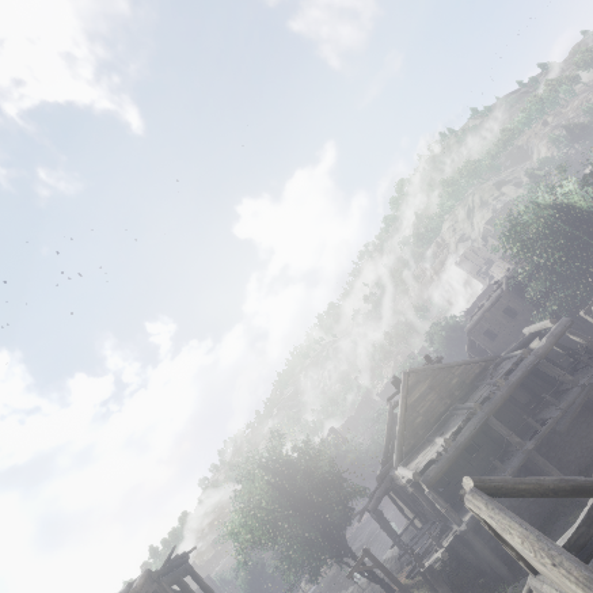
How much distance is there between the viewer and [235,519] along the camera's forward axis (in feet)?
96.5

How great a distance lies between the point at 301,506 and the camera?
1252 inches

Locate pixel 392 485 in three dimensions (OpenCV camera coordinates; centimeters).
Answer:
(594, 1173, 2810)

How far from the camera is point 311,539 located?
3064 cm

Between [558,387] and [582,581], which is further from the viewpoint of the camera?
[558,387]

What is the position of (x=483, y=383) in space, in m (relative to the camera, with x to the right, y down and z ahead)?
(9.81, 4.52, 23.70)

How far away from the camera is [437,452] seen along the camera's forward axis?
23357 mm

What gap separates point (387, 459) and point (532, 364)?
13.7m

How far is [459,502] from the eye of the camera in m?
22.1

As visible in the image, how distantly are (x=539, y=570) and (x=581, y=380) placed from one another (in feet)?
42.9

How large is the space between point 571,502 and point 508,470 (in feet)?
11.3

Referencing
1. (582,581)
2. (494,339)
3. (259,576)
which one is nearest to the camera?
(582,581)

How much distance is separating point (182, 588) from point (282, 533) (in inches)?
338

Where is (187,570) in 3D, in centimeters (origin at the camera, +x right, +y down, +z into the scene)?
(-611, 1522, 2464)

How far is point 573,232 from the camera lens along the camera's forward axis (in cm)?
2983

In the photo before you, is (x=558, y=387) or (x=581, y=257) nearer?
(x=558, y=387)

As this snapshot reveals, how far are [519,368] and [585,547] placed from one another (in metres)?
10.9

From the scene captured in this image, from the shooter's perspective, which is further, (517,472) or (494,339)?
(494,339)

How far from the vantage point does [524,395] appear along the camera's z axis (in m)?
27.5

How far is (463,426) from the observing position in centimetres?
2179

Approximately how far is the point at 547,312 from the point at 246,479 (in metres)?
23.4

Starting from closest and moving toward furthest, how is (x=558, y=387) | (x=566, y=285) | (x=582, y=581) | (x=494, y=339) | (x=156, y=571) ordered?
(x=582, y=581) < (x=156, y=571) < (x=558, y=387) < (x=566, y=285) < (x=494, y=339)

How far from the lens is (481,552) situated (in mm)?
19280
